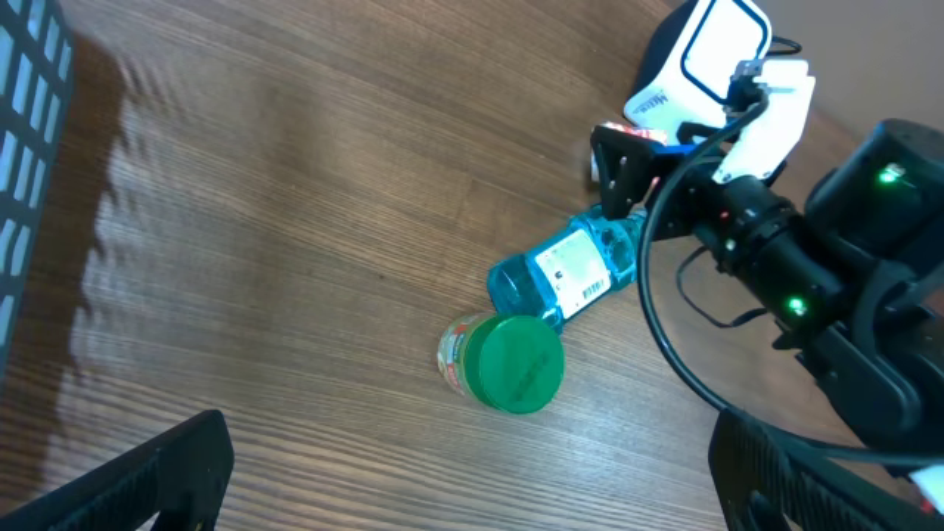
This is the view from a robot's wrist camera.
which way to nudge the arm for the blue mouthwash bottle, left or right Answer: right
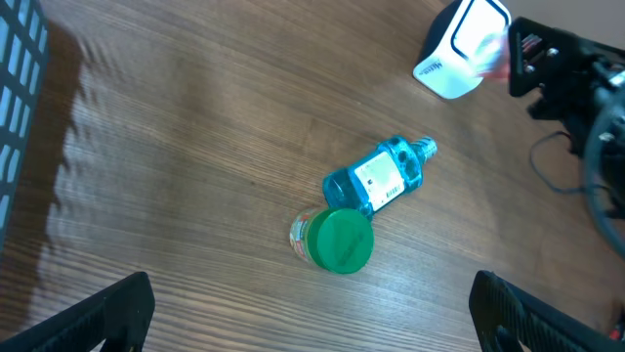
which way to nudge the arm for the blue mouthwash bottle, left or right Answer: right
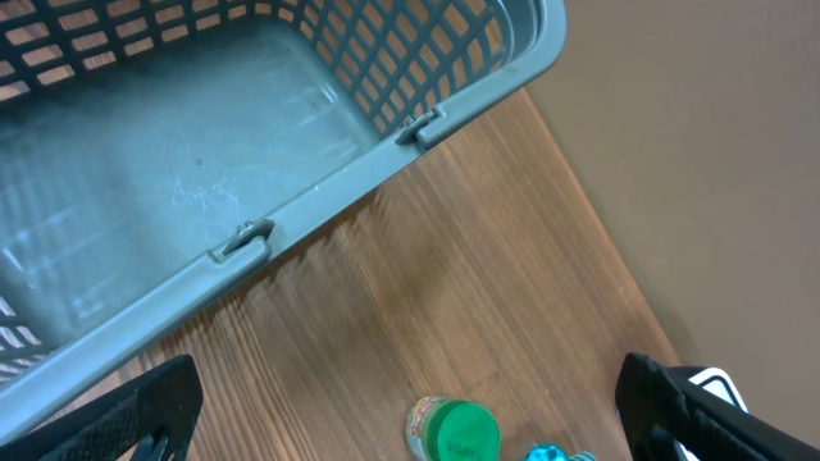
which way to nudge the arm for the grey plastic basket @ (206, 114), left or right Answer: left
